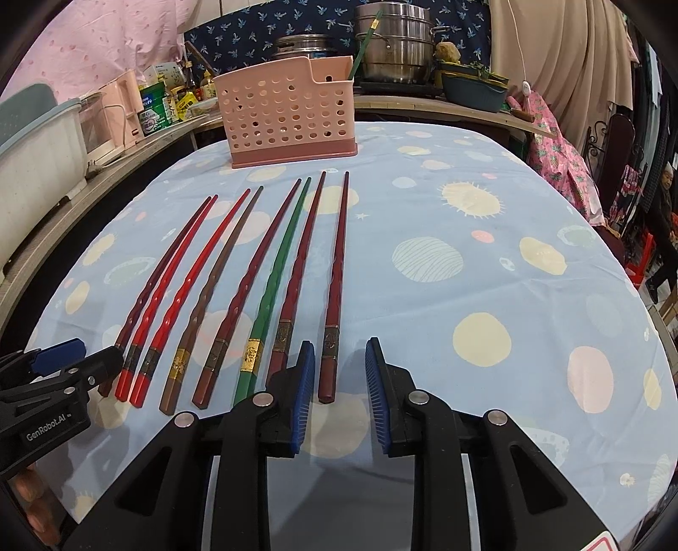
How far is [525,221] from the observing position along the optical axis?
0.662ft

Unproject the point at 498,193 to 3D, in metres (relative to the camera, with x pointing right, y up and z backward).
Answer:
(0.173, 0.100, -0.237)

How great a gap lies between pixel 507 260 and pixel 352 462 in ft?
0.55

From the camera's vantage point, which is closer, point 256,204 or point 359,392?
point 359,392

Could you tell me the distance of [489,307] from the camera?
14.1 cm

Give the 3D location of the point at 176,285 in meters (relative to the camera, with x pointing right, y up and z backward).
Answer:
(-0.127, 0.000, -0.176)

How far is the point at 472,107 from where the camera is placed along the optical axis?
24.11 inches

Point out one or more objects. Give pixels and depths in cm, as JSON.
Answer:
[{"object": "dark basin", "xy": [475, 89], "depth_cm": 55.3}]

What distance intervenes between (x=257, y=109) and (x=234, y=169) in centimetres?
9.9

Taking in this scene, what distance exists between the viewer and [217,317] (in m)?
0.15

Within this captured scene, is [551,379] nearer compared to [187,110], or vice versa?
[551,379]

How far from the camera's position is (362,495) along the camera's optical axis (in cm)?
8.2

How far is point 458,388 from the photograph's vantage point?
111mm

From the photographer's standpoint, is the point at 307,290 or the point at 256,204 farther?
the point at 256,204

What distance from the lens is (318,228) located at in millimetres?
208

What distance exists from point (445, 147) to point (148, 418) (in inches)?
18.35

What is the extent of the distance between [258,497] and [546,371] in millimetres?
147

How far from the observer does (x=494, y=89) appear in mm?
529
